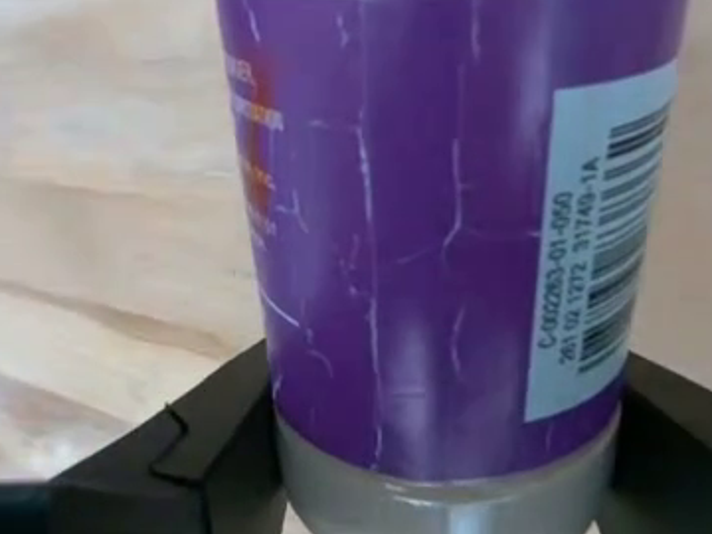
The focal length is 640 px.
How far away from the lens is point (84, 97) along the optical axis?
23.8 cm

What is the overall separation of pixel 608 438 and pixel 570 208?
1.39 inches

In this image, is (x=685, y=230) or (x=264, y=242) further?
(x=685, y=230)

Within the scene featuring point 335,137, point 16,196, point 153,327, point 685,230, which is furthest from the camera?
point 16,196

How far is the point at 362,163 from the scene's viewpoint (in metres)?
0.05

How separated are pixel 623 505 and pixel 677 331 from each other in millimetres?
78

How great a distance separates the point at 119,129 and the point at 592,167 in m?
0.21

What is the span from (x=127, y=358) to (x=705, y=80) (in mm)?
219

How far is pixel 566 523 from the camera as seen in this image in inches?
2.80

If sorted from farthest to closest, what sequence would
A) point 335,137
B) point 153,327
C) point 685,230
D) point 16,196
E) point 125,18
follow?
point 16,196, point 153,327, point 125,18, point 685,230, point 335,137

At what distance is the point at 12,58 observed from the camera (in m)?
0.26

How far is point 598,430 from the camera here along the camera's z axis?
0.07 meters

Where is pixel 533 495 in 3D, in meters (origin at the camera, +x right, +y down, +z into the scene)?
(0.018, 0.024, 0.067)

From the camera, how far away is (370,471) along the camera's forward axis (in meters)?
0.07

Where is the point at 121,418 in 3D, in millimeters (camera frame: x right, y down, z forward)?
(-96, 62, 267)

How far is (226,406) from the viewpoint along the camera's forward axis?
3.02 inches

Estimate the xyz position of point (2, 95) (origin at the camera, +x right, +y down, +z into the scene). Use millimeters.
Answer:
(-146, -71, 264)

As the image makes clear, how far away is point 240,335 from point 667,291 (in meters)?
0.14

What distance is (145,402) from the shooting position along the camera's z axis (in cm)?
25.7

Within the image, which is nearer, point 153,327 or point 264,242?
point 264,242

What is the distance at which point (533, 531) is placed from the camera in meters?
0.07

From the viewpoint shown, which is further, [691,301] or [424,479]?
[691,301]
